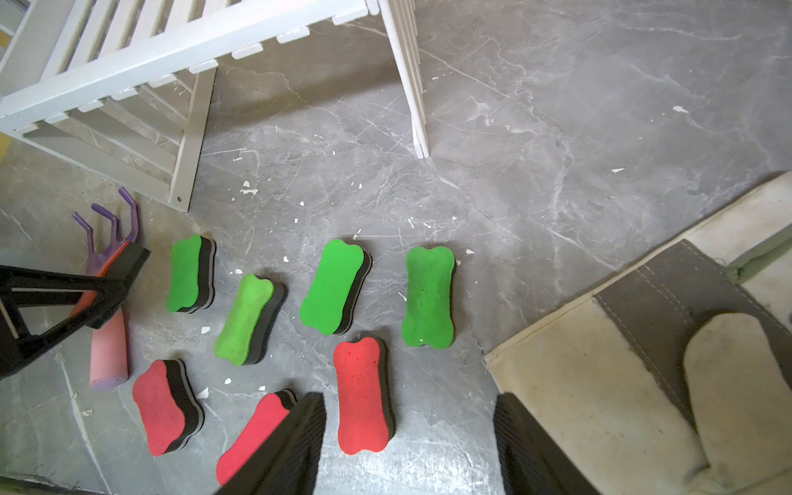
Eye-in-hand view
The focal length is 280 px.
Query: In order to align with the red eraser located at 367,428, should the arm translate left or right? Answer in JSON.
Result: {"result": "left"}
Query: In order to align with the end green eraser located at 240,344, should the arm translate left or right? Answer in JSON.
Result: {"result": "left"}
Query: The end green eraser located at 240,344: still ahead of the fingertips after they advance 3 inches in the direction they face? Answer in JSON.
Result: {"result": true}
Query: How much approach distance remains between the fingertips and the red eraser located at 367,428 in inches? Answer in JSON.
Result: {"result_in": 2.3}
